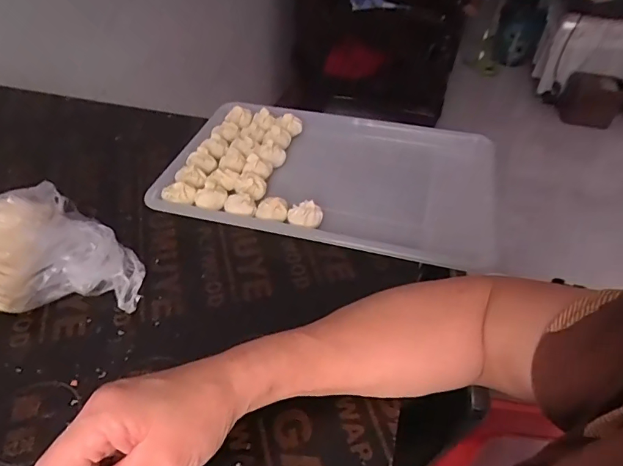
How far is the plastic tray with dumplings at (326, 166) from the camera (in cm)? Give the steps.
Edge pixels: (148, 188), (495, 254)
Physical size ≈ 42.5 cm
Size in pixels = √((495 − 148)² + (254 − 188)²) = 353 px
Focal length ≈ 450 px
Distance = focal length × physical size / size in pixels = 450 × 42.5 / 353 = 54.2 cm
